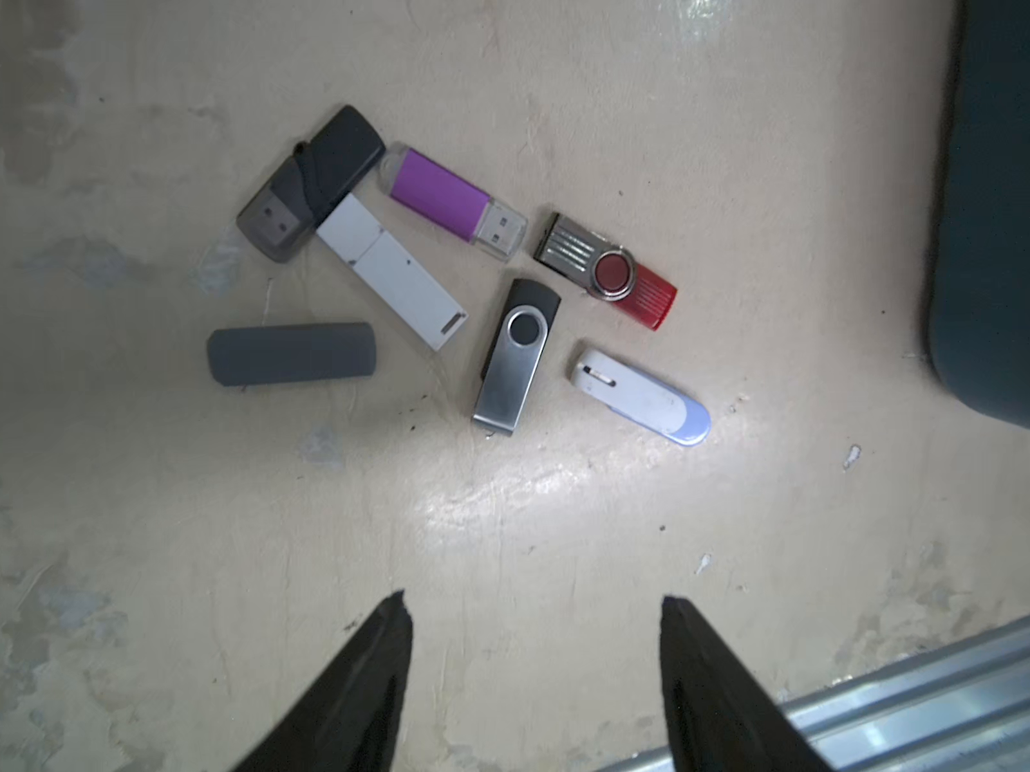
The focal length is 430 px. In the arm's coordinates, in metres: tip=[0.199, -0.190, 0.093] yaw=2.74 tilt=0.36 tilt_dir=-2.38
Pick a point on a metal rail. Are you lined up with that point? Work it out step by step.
Metal rail: at (943, 682)
Going straight down, the gripper lands at: (514, 479)
Gap right in the picture ≈ 0.222 m
Gap up in the picture ≈ -0.118 m
Picture right, in the arm's axes = (cos(yaw), sin(yaw)) = (cos(2.74), sin(2.74)) = (-0.920, 0.391)
Picture up, in the arm's axes = (-sin(yaw), cos(yaw)) = (-0.391, -0.920)
Move = gap right × picture right + gap up × picture up = 0.222 × (-0.920, 0.391) + (-0.118) × (-0.391, -0.920) = (-0.158, 0.195) m
Goal = tip + move = (0.199, -0.190) + (-0.158, 0.195) = (0.041, 0.005) m
Distance to move = √((-0.158)² + 0.195²) = 0.251 m
Lined up (within 0.02 m)? 0.251 ≥ 0.02, so no
